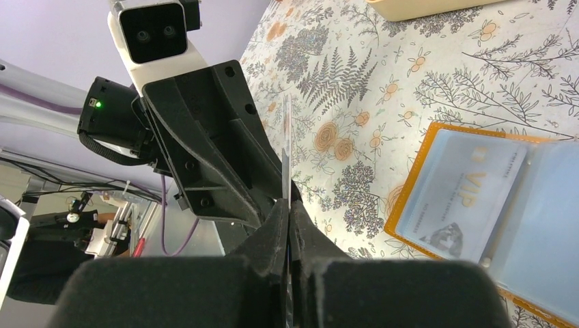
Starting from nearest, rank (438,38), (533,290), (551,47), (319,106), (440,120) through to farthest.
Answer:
(533,290), (551,47), (440,120), (438,38), (319,106)

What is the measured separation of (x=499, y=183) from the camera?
196 mm

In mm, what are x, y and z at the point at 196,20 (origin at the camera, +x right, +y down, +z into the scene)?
(-71, -108, 216)

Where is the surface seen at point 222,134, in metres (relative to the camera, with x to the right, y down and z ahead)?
(-0.049, -0.024, 0.209)

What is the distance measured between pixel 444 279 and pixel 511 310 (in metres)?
0.202

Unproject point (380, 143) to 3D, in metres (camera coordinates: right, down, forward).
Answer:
(0.090, -0.024, 0.300)

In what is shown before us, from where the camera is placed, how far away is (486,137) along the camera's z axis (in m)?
0.213

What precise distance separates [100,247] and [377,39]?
143.0 centimetres

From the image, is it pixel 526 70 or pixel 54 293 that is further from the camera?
pixel 54 293

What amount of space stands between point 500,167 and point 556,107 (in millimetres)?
51

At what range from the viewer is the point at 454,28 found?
273mm

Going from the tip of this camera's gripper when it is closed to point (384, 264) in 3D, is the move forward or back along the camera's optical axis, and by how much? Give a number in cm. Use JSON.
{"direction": "back", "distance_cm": 11.7}

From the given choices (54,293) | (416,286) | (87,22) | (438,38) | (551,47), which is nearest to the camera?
(416,286)

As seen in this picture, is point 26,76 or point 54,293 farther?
point 54,293

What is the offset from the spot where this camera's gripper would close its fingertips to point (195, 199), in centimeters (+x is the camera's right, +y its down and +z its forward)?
(-7.0, 0.5, 6.5)

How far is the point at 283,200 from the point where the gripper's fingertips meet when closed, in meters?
0.016

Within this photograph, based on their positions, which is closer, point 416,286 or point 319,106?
point 416,286

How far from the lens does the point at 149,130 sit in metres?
0.274

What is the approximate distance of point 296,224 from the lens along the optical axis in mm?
104

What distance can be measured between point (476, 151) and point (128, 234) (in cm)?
138.7

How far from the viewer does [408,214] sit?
0.789 ft

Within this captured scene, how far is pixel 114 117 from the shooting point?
0.846 ft

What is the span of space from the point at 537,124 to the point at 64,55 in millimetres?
807

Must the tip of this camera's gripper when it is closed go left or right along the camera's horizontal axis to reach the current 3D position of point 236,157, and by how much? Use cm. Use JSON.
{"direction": "left", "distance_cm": 3.8}

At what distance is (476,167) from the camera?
0.212 meters

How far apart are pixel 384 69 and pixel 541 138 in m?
0.175

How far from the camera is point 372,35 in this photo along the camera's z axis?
0.363 m
